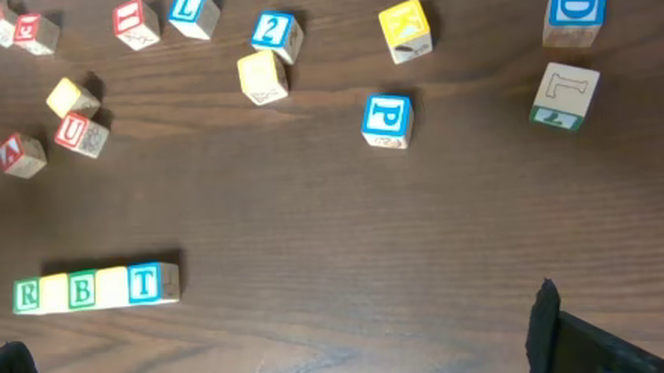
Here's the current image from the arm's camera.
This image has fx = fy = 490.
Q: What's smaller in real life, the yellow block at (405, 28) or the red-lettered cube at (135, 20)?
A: The yellow block
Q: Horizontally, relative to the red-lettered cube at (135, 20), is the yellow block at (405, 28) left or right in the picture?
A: Right
